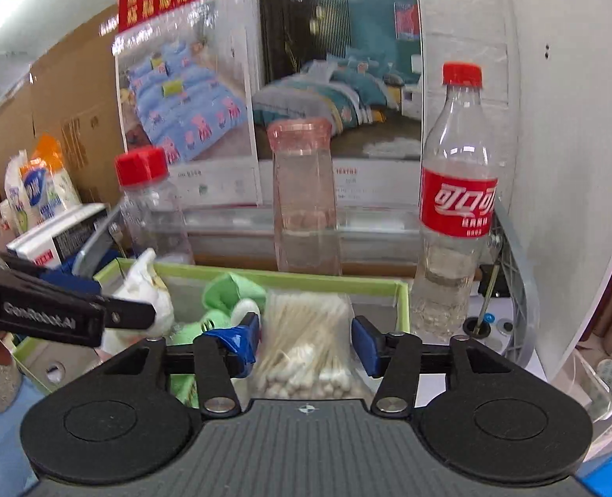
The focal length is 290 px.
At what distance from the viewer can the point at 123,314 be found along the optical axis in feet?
0.443

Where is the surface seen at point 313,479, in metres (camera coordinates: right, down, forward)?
(0.001, 0.038, 0.037)

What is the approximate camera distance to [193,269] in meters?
0.231

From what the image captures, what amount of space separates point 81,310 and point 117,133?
37.1cm

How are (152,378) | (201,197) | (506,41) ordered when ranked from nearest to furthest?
1. (152,378)
2. (506,41)
3. (201,197)

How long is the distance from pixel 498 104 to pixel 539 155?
85 mm

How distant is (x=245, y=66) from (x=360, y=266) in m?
0.262

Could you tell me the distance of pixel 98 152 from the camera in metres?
0.381

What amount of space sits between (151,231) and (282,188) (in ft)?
0.454

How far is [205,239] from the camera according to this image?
32.9cm

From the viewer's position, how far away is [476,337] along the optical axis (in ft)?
0.799

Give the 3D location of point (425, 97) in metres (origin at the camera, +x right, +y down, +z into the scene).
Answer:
(0.130, -0.166, 0.271)

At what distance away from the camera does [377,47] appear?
0.254 metres

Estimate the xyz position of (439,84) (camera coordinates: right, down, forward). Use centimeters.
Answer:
(14.9, -18.4, 26.5)

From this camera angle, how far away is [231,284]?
215 mm

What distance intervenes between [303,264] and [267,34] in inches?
10.14

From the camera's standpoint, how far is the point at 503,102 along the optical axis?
0.837 ft

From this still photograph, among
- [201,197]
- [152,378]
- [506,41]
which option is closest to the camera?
[152,378]

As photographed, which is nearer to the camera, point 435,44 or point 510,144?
point 435,44

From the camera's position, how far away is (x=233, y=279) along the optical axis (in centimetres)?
21.2

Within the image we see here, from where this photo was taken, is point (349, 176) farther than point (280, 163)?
Yes

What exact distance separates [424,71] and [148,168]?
11.82 inches

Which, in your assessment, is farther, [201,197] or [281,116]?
[201,197]
